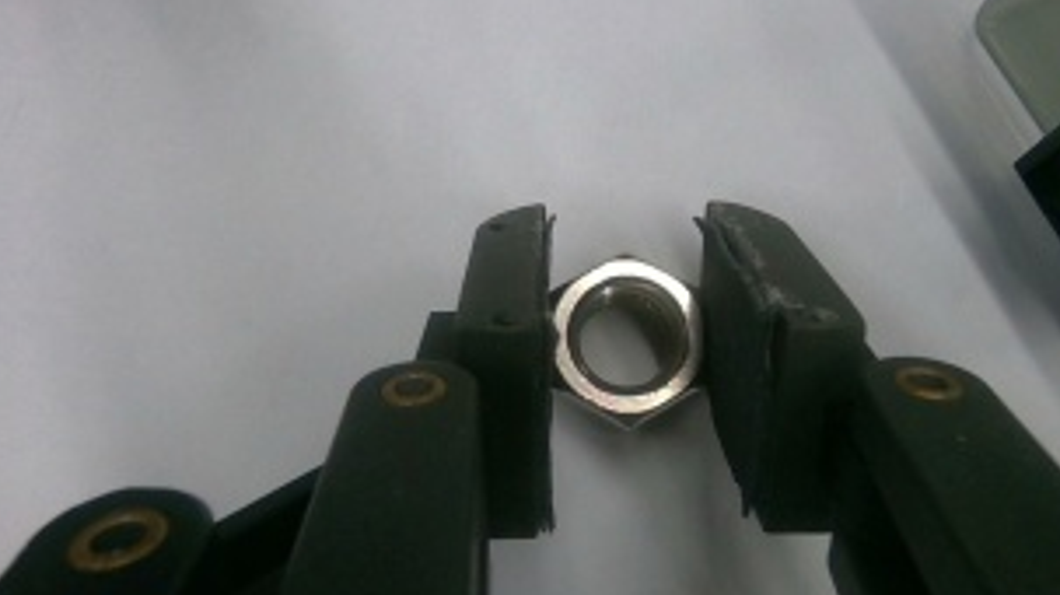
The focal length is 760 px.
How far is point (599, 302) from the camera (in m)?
0.097
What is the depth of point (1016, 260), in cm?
11.0
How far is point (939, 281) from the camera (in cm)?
11.0
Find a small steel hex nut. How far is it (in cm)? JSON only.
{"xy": [627, 285], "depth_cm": 9.4}
